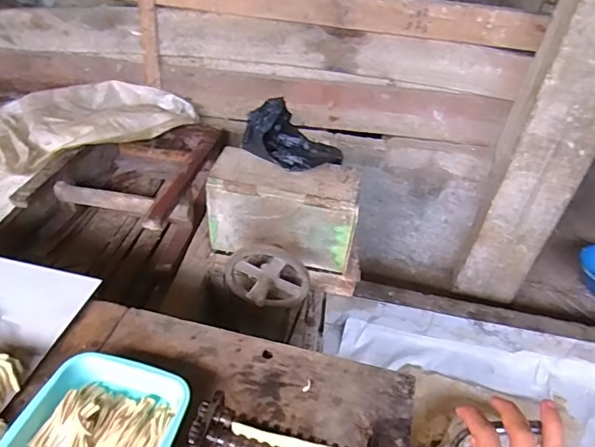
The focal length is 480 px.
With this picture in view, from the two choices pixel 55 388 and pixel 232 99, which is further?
pixel 232 99

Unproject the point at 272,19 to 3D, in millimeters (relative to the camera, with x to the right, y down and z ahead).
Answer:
(-85, -698, 1639)

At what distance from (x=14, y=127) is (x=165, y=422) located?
4.493 ft

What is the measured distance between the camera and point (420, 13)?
5.102ft

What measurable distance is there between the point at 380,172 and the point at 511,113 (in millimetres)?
514

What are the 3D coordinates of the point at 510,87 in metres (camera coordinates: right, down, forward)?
(0.750, -0.480, 1.685)

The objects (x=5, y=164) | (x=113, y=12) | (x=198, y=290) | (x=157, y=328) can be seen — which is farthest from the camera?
(x=113, y=12)

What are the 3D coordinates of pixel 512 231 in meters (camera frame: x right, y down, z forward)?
(0.799, 0.028, 1.774)

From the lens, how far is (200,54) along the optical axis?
1751mm

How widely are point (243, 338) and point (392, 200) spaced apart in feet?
4.082

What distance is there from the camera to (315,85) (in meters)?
1.773

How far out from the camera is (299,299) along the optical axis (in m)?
1.152

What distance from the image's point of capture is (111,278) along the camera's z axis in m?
1.438

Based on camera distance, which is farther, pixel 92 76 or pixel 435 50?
pixel 92 76

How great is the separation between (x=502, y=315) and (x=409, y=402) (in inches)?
43.17

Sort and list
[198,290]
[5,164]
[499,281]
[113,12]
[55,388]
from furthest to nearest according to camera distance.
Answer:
1. [499,281]
2. [113,12]
3. [5,164]
4. [198,290]
5. [55,388]

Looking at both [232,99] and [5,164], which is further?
[232,99]

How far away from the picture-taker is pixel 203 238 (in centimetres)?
126.6

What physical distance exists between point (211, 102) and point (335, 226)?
3.216ft

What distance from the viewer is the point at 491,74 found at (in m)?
1.664

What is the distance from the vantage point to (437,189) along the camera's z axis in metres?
1.894

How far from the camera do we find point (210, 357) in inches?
32.06

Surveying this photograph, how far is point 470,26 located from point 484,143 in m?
0.449
